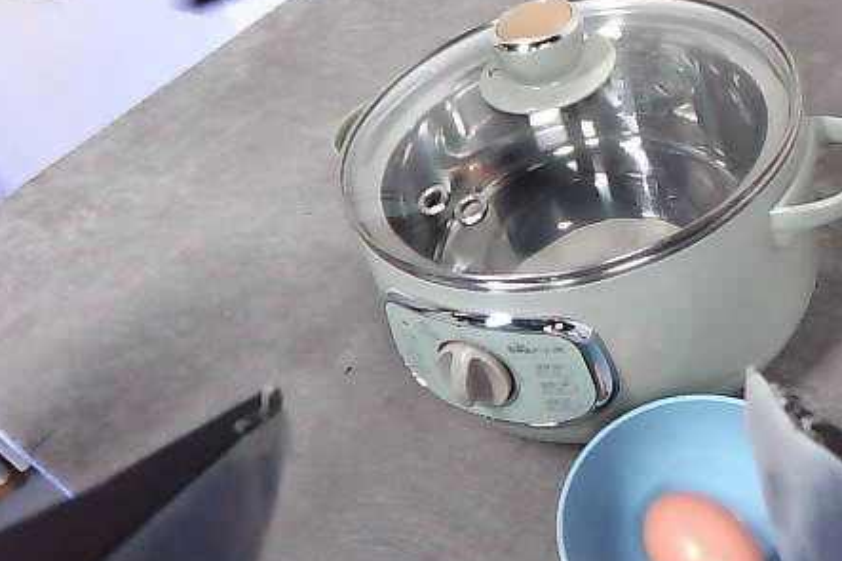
### Measured directly from the gripper's fingertips, is the plate @ (586, 495) more than 100 millimetres away? Answer in JSON.
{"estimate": true}

### With respect to the egg @ (704, 552), what is the relative position of the plate @ (586, 495) along the camera's left/right, up/down and forward/back axes? Answer in millimeters. Count right and down and forward as positive. Answer in JSON.
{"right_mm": -47, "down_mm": -15, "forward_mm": 27}

